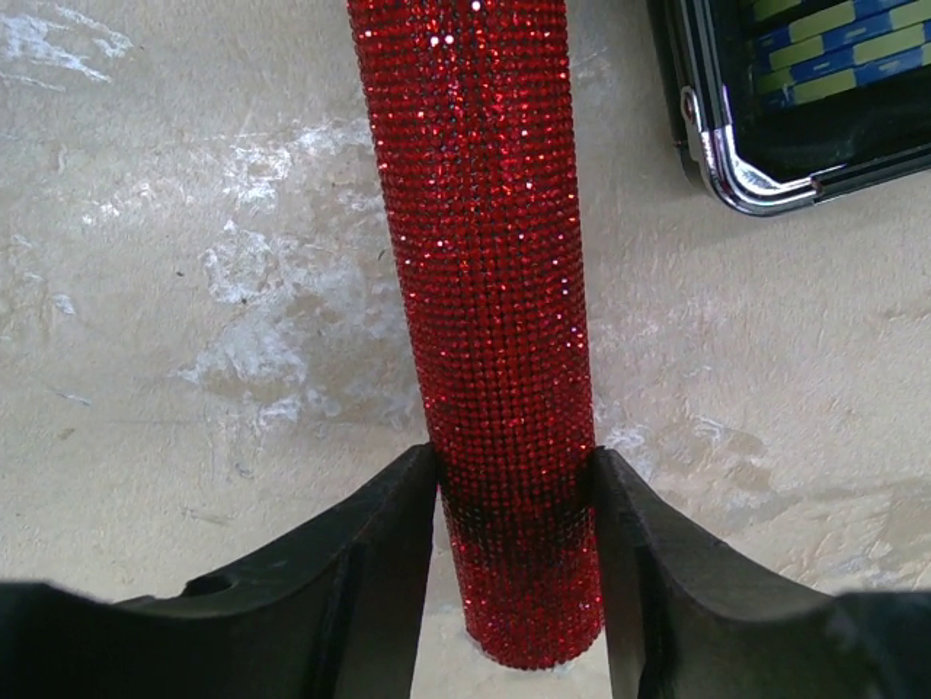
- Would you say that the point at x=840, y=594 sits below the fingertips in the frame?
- Yes.
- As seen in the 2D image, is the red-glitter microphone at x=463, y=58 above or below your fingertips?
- Above.
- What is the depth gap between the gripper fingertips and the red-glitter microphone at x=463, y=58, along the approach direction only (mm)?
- Roughly 22 millimetres.
